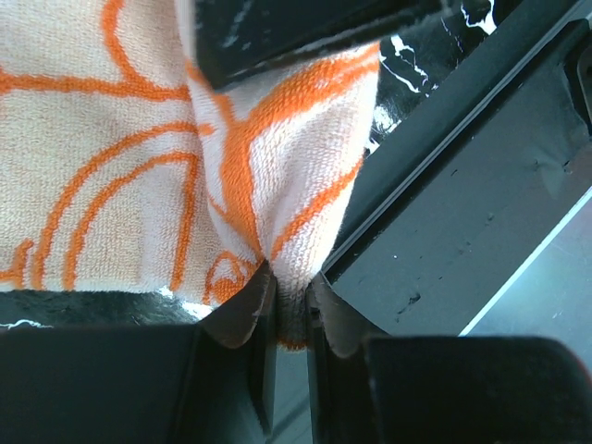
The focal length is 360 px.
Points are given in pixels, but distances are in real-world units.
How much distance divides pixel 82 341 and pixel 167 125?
12.5 centimetres

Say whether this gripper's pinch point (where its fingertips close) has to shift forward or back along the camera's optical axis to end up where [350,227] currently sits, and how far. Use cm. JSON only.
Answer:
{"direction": "forward", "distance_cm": 7.1}

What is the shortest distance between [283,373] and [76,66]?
0.632 feet

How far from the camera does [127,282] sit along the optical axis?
0.525ft

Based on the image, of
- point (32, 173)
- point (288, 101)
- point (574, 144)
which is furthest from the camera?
point (574, 144)

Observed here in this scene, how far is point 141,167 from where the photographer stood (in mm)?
145

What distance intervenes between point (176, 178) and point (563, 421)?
141mm

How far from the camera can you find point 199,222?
0.149 metres

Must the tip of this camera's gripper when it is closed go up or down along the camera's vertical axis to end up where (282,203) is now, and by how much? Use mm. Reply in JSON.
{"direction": "up", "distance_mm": 27}

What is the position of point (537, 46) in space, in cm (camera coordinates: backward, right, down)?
(-23.9, 16.1, -12.0)

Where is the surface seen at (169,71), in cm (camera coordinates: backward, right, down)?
(-13.8, -4.9, -5.9)

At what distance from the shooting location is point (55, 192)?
14.1 centimetres

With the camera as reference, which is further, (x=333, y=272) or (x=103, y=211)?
(x=333, y=272)

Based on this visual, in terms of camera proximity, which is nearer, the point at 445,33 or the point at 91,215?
the point at 91,215

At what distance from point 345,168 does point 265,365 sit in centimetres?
6.6

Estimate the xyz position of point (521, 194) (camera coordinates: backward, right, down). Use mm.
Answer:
(-262, 164, -22)

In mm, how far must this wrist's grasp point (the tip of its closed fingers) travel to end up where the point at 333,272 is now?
79

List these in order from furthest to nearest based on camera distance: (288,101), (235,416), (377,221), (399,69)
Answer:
(377,221) → (399,69) → (288,101) → (235,416)

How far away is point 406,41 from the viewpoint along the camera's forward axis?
0.650 ft

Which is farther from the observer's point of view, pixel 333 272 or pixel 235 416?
pixel 333 272

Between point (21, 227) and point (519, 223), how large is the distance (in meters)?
0.305

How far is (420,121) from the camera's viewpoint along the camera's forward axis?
0.218 metres

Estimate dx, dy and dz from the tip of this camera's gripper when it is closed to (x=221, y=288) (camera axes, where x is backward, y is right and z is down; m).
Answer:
(-0.004, -0.030, 0.007)

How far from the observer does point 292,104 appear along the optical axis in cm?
11.4

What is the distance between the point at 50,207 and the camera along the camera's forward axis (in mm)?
143

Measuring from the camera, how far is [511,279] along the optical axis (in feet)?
0.932

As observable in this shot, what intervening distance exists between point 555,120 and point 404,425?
0.301m
